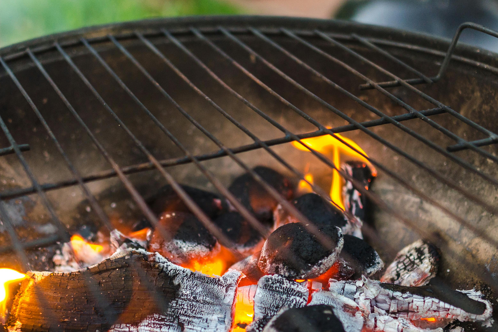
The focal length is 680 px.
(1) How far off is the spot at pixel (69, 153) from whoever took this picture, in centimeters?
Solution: 59.9 centimeters.
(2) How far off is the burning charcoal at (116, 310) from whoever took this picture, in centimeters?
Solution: 46.2 centimeters.
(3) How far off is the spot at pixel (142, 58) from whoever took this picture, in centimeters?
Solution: 59.4 centimeters.
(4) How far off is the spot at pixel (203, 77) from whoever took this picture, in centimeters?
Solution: 61.2 centimeters.
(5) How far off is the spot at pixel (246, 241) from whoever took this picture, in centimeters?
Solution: 56.7 centimeters.
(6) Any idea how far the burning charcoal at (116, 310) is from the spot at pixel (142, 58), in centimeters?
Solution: 24.5 centimeters.
